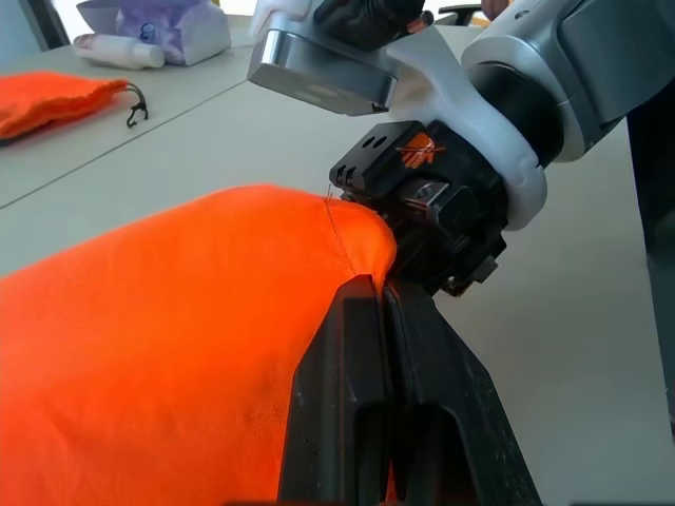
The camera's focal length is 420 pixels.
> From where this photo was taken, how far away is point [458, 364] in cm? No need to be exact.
7
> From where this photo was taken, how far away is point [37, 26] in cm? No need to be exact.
81
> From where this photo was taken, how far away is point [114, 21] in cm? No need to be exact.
58
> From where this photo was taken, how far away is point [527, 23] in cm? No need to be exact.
13
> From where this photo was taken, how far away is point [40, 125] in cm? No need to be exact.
41
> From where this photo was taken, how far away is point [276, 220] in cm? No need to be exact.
13
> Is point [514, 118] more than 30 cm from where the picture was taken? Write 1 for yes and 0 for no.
0
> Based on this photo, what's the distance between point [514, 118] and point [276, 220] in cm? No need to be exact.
8
